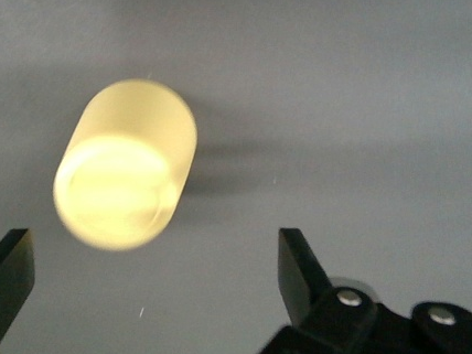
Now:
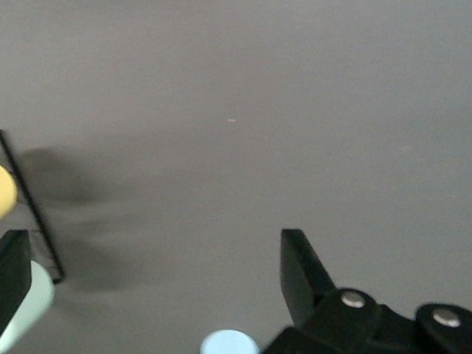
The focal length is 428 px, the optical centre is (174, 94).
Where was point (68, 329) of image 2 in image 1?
out of view
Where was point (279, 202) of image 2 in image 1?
out of view
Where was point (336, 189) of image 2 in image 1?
out of view
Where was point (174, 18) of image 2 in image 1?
[63, 136]
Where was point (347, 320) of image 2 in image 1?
on the gripper
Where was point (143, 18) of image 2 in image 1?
[7, 128]
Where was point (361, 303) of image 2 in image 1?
on the gripper
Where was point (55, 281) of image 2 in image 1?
out of view
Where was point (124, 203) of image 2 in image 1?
out of view
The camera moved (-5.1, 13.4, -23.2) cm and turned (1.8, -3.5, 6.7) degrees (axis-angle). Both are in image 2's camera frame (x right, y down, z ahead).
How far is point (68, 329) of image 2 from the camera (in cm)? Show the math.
Match in image 1: out of view, so can't triangulate
Depth by eye ~ 60.0 cm
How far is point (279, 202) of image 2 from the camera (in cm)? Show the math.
Match in image 1: out of view, so can't triangulate
Depth by eye ~ 54.6 cm
